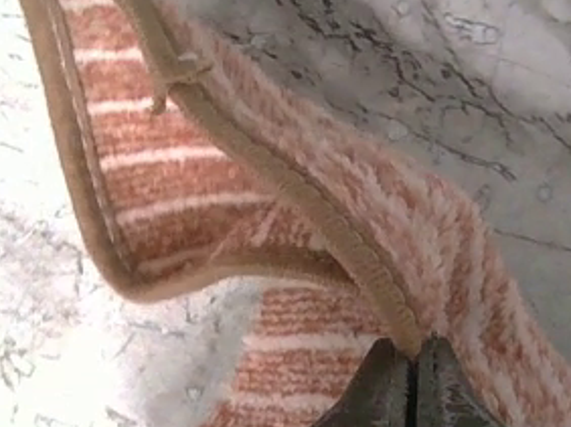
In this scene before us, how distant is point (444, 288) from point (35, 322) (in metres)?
0.128

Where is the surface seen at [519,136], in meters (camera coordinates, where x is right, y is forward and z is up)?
(0.074, 0.245, 0.024)

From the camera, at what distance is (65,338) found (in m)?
0.236

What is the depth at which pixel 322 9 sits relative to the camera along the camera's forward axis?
0.227m

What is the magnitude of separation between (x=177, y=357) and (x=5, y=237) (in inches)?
2.26

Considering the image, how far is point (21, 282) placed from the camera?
0.757 ft

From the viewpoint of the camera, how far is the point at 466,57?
0.776 ft

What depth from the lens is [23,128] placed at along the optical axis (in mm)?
223

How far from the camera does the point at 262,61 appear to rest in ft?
0.747

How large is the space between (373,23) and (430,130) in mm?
36

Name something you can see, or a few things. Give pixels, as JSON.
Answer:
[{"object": "striped cloth", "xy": [282, 207]}]

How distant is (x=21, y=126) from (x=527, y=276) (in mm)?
157

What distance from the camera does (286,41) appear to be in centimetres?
22.8

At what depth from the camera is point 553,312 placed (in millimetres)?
260

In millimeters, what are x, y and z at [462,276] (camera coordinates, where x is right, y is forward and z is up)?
(37, 164, -13)
